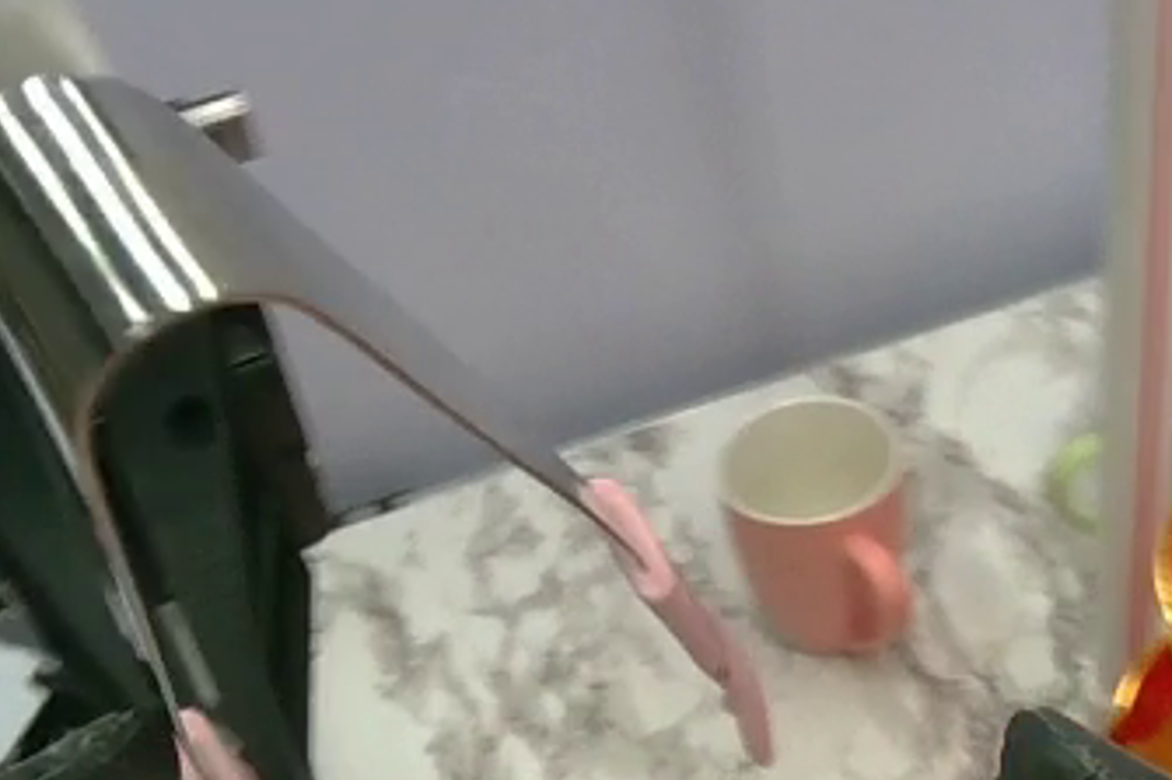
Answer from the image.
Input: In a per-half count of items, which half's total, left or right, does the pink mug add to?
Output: Right.
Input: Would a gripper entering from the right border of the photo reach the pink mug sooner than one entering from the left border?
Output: Yes.
